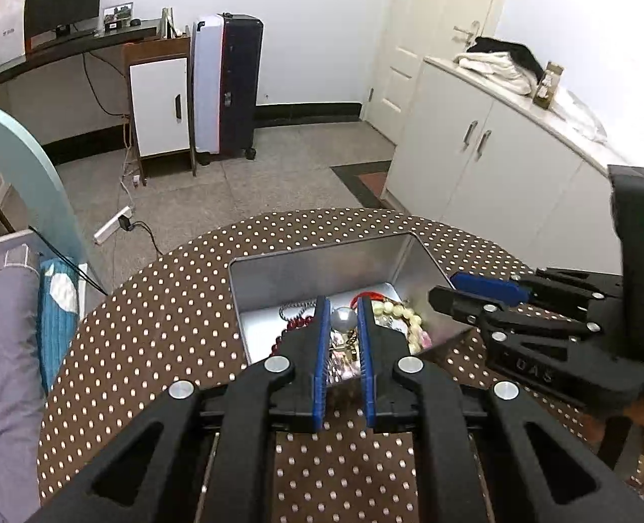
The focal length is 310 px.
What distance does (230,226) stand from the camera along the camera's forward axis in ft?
0.995

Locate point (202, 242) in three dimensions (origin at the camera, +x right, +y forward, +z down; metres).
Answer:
(-0.114, 0.283, -0.016)

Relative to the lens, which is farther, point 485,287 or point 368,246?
point 368,246

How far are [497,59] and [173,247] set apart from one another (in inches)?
59.52

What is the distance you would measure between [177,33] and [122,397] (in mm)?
1443

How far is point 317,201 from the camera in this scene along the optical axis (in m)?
1.483

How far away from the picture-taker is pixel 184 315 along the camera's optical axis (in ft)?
0.752

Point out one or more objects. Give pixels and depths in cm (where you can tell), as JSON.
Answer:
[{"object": "open metal box", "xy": [312, 264], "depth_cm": 22.0}, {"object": "pearl earring", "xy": [341, 317]}]

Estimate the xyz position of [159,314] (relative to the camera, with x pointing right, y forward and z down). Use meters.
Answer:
(-0.131, 0.225, 0.045)

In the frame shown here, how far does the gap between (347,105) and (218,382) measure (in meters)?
2.389

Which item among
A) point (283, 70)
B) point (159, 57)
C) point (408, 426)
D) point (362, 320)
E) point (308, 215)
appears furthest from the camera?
point (283, 70)

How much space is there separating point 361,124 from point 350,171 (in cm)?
77.3

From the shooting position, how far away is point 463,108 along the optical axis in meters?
0.943

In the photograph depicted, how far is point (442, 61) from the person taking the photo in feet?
3.295

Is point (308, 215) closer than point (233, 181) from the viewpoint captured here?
Yes

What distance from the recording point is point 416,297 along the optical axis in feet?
0.799

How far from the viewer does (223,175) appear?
4.948 ft

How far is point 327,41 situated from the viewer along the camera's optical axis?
174.1cm
